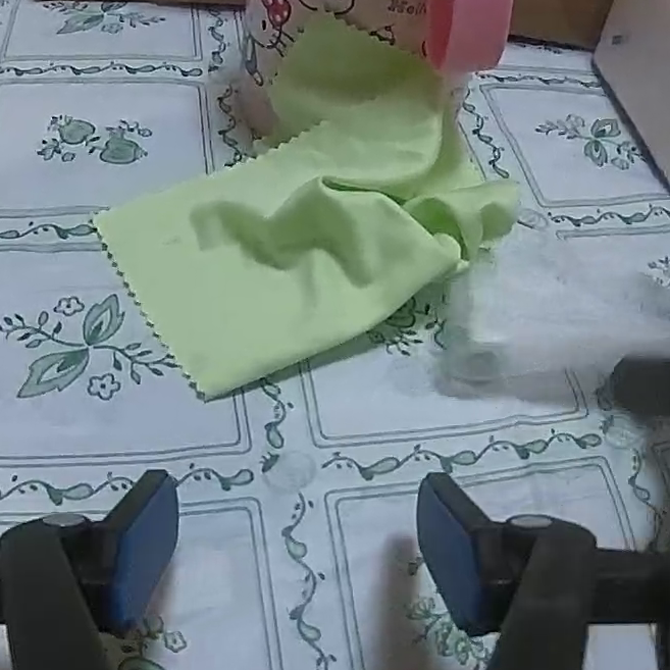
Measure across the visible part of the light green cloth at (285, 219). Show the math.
Physical span ≈ 11.4 cm
Edge pixels: (148, 320), (450, 100)
Span in the image = sqrt((450 - 148)^2 + (320 - 100)^2) = 374 px
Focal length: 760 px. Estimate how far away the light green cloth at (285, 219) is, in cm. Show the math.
Depth = focal length * physical span / span in the image = 760 * 11.4 / 374 = 23.2 cm
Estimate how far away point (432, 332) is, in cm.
22.4
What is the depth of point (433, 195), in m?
0.22
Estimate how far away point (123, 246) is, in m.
0.23
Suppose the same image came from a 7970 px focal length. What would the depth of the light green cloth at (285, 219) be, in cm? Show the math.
Depth = focal length * physical span / span in the image = 7970 * 11.4 / 374 = 242.9 cm
